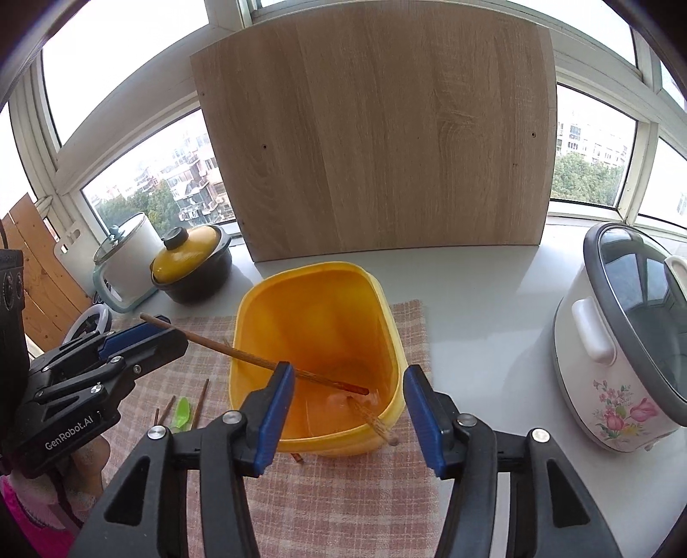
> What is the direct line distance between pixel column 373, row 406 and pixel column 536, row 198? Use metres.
0.417 meters.
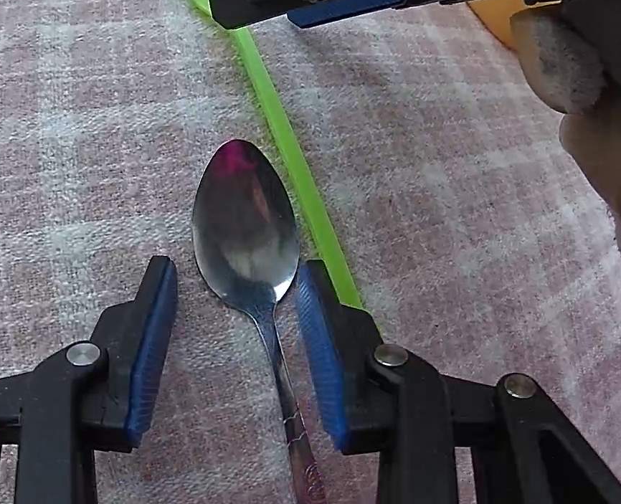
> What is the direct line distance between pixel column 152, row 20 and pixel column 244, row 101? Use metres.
0.050 meters.
